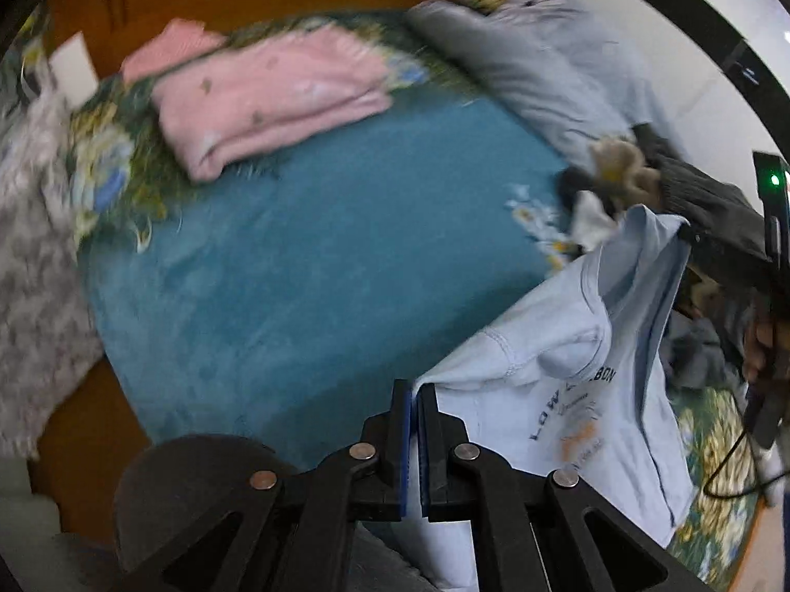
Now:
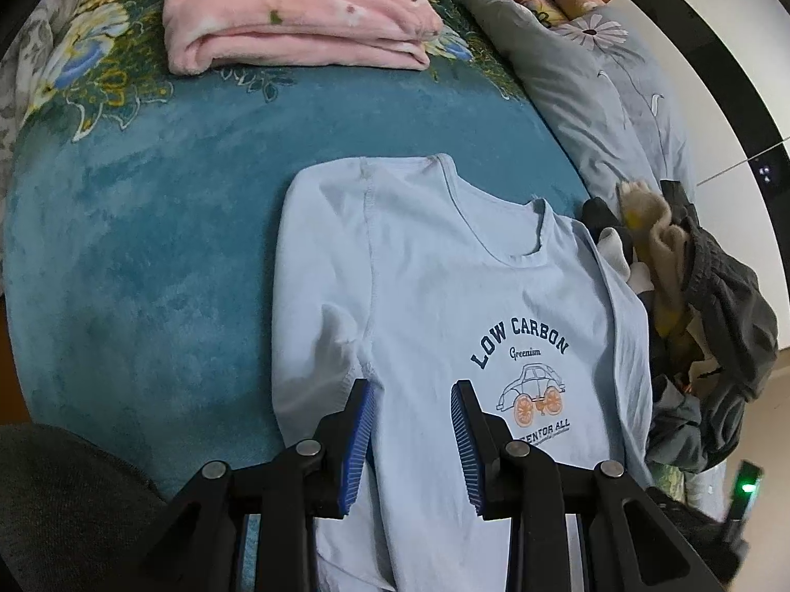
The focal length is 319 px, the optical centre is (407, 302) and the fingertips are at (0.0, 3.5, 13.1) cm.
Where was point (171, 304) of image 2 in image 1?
[257, 342]
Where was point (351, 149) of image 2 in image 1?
[353, 199]
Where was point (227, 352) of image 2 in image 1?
[303, 364]
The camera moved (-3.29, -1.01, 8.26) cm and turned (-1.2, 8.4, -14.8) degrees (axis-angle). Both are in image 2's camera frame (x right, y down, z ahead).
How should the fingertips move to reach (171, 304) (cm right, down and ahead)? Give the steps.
Match in image 1: (257, 342)
Lens distortion: too large to triangulate
Depth ≈ 14.2 cm
Right of the camera ≈ -13.2 cm
Down from the camera ≈ 0.1 cm
From the fingertips = (right, down, depth) - fingertips = (-13.2, 0.1, 14.2) - (0.0, 3.5, 13.1) = (-13.2, -3.4, 1.1) cm
Between the fingers? no
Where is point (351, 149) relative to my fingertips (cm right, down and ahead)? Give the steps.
Match in image 1: (353, 199)
Lens distortion: too large to triangulate
Depth ≈ 23.7 cm
Right of the camera ≈ -4.6 cm
Down from the camera ≈ -12.6 cm
From the fingertips = (right, down, depth) - fingertips = (-4.6, -12.6, 23.7) - (0.0, 3.5, 13.1) = (-4.6, -16.1, 10.6) cm
Between the fingers? no
